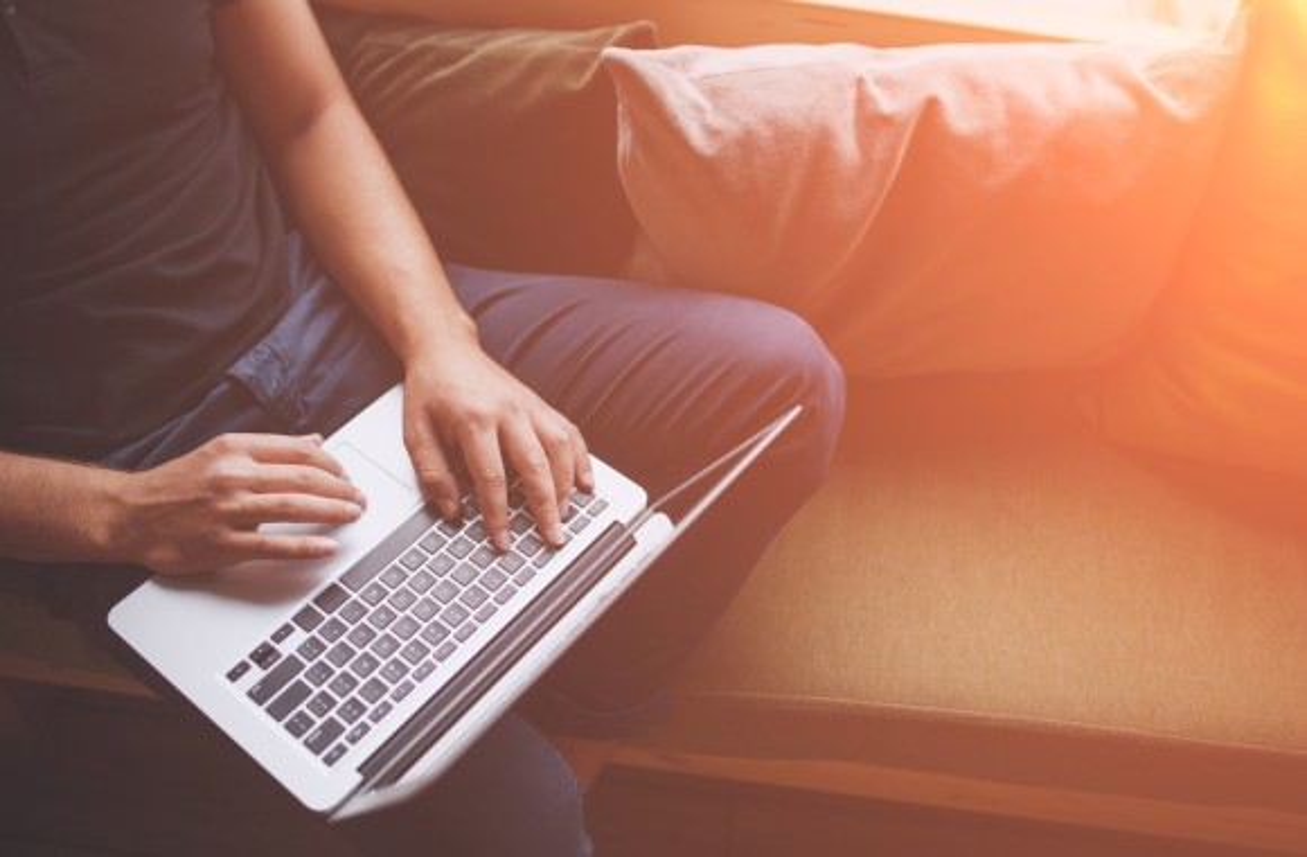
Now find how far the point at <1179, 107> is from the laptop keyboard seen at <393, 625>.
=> 650 mm.
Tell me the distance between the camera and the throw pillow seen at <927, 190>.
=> 1189 mm.
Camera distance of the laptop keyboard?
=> 1060 mm.
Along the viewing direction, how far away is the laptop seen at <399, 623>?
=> 1062 mm.
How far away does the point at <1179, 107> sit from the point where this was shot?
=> 1181 mm.
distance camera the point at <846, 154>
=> 1172 mm.
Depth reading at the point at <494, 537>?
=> 1087 mm.
